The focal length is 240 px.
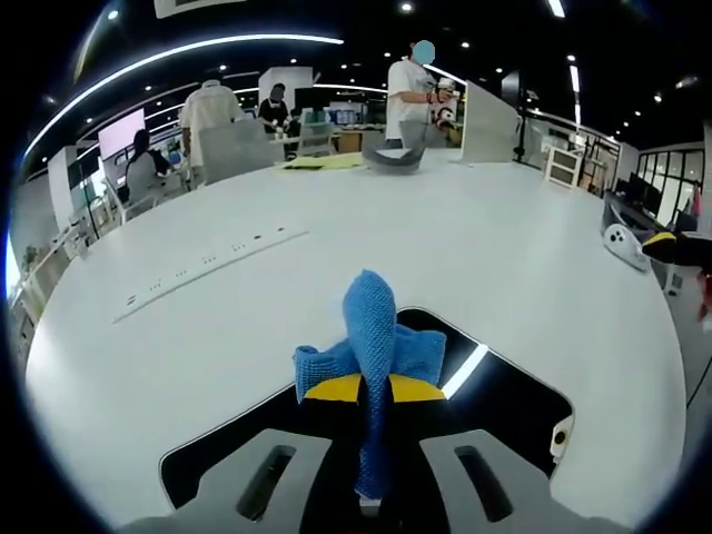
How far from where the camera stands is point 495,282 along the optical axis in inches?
8.44

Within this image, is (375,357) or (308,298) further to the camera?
(308,298)

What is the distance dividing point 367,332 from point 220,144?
1.491 m

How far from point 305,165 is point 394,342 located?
686mm

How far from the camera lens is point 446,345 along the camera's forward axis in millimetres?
150

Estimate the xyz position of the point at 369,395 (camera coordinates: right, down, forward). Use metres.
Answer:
(0.001, 0.057, 0.098)

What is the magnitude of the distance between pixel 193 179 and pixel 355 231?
2293 millimetres

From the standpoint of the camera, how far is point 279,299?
194 mm

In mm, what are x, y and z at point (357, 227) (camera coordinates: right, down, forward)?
(-15, -59, 307)

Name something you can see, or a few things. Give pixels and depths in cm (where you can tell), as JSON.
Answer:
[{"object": "white table", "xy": [334, 256], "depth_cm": 25.0}, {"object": "dark rectangular mirror", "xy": [501, 401]}, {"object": "long grey strip", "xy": [211, 267], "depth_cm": 23.3}, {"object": "blue cleaning cloth", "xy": [373, 335], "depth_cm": 11.8}]

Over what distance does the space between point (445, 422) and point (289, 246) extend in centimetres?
25.0

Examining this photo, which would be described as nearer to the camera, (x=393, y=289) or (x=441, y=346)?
(x=441, y=346)

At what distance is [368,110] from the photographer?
16.043 ft

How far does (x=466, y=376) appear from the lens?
0.424 ft

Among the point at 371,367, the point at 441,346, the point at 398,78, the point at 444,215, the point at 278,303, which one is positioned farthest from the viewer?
the point at 398,78

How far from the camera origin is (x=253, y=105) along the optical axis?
4.533 meters

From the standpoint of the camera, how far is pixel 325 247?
0.871 feet

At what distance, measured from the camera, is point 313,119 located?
3191 mm
